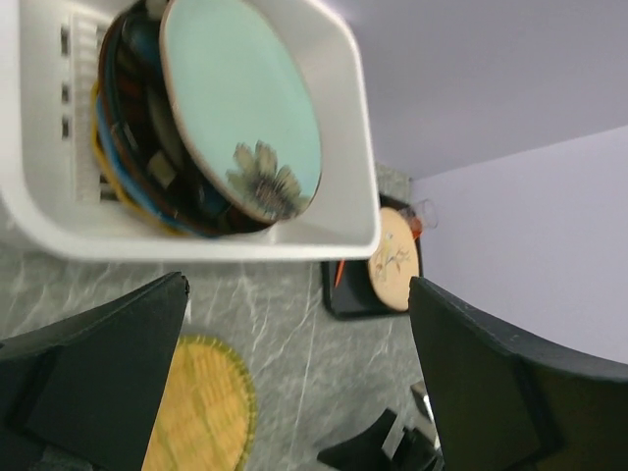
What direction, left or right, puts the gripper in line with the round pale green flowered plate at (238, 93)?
left
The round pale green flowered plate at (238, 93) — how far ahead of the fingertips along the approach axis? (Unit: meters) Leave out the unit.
0.210
